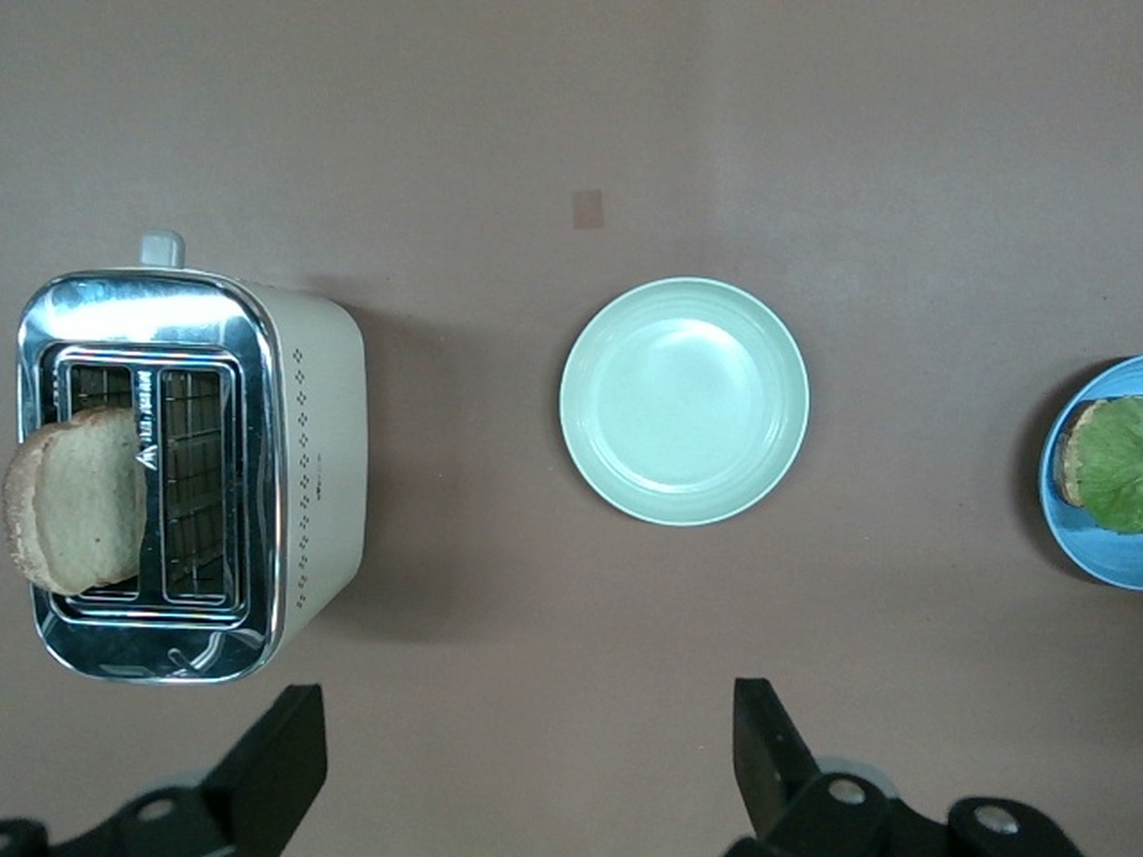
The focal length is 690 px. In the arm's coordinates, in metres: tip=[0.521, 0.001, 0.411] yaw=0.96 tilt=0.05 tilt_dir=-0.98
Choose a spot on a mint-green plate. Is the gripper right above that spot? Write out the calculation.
Mint-green plate: at (684, 391)
Where the gripper would land: (573, 448)
Offset right in the picture ≈ 0.092 m
Offset up in the picture ≈ 0.043 m
Picture right, in the arm's axes = (cos(yaw), sin(yaw)) = (cos(0.96), sin(0.96)) = (0.574, 0.819)
Picture up, in the arm's axes = (-sin(yaw), cos(yaw)) = (-0.819, 0.574)
Move = offset right * picture right + offset up * picture up = 0.092 * (0.574, 0.819) + 0.043 * (-0.819, 0.574) = (0.018, 0.100) m
Goal = tip + move = (0.521, 0.001) + (0.018, 0.100) = (0.539, 0.101) m
Length of the move = sqrt(0.018^2 + 0.100^2) = 0.102 m
Lined up (within 0.02 m)? 0.102 >= 0.02, so no
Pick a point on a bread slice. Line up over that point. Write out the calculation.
Bread slice: at (74, 481)
Where the gripper would land: (573, 448)
Offset right in the picture ≈ -0.273 m
Offset up in the picture ≈ 0.014 m (measured in the arm's xy plane; from this camera angle, the point appears below the landing spot)
Picture right, in the arm's axes = (cos(yaw), sin(yaw)) = (cos(0.96), sin(0.96)) = (0.574, 0.819)
Picture up, in the arm's axes = (-sin(yaw), cos(yaw)) = (-0.819, 0.574)
Move = offset right * picture right + offset up * picture up = -0.273 * (0.574, 0.819) + 0.014 * (-0.819, 0.574) = (-0.168, -0.216) m
Goal = tip + move = (0.521, 0.001) + (-0.168, -0.216) = (0.353, -0.215) m
Length of the move = sqrt((-0.168)^2 + (-0.216)^2) = 0.274 m
Lined up already (within 0.02 m)? 0.274 >= 0.02, so no
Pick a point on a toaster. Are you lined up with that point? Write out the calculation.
Toaster: at (240, 374)
Where the gripper would land: (573, 448)
Offset right in the picture ≈ -0.186 m
Offset up in the picture ≈ 0.070 m
Picture right, in the arm's axes = (cos(yaw), sin(yaw)) = (cos(0.96), sin(0.96)) = (0.574, 0.819)
Picture up, in the arm's axes = (-sin(yaw), cos(yaw)) = (-0.819, 0.574)
Move = offset right * picture right + offset up * picture up = -0.186 * (0.574, 0.819) + 0.070 * (-0.819, 0.574) = (-0.164, -0.112) m
Goal = tip + move = (0.521, 0.001) + (-0.164, -0.112) = (0.357, -0.111) m
Length of the move = sqrt((-0.164)^2 + (-0.112)^2) = 0.199 m
Lined up (within 0.02 m)? 0.199 >= 0.02, so no
